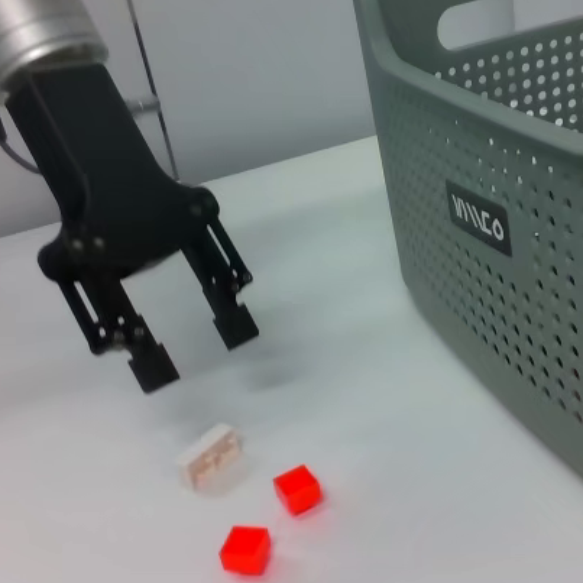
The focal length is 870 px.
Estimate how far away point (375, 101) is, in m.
0.473
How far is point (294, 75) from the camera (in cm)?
83.8
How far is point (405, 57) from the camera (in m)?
0.524
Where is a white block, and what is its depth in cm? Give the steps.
Position in the image: (209, 457)
Opposite edges: (184, 481), (237, 432)
Size in pixels = √((237 - 184)² + (481 - 432)²) = 72 px
Physical size ≈ 3.7 cm
Distance from the camera = focal length × physical size / size in pixels = 870 × 3.7 / 72 = 44.7 cm
